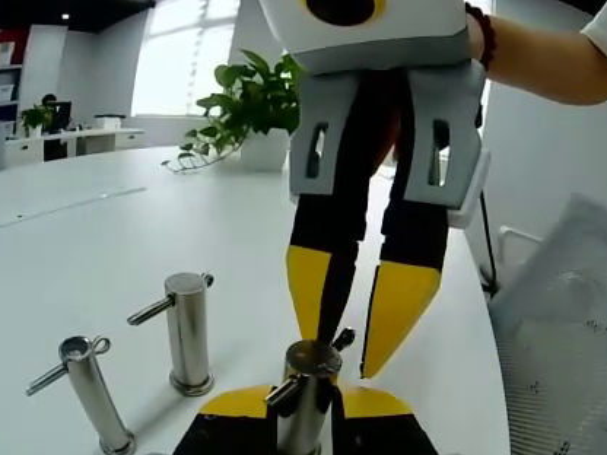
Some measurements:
> Has the point at (511, 98) got more than 130 inches of space between it and the camera? (yes/no)
No.
> Between the point at (140, 50) and the point at (199, 200), how far is it, in inches? Tell me briefly.
Around 166.7 inches.
> Report the point-to-point distance between the point at (480, 409) and the point at (209, 29). Use inches. Answer in a sentence.
They're about 147.9 inches apart.
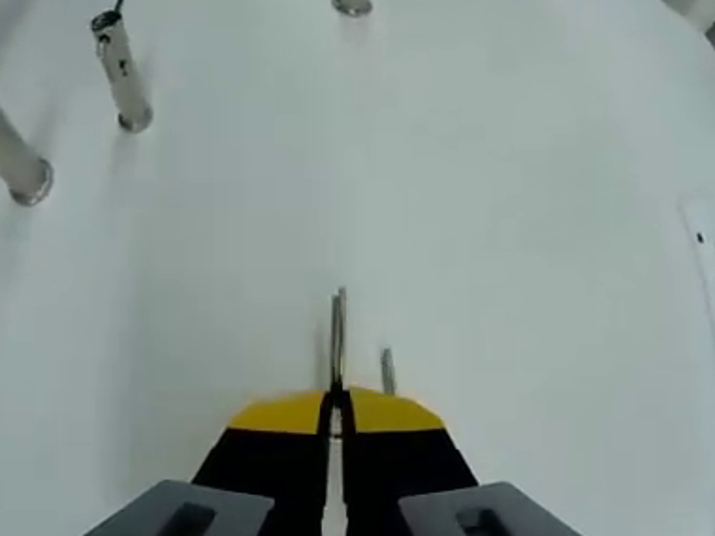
> Has the point at (324, 358) got more than 9.7 inches of space between it and the camera? (yes/no)
No.
> Between the point at (128, 249) and the point at (337, 64), how far is it, in inches? Tell me briefly.
Around 5.8 inches.
> Report the point-to-point distance between the point at (467, 456) and the point at (324, 358). Use inches. Answer in a sentence.
They're about 3.0 inches apart.
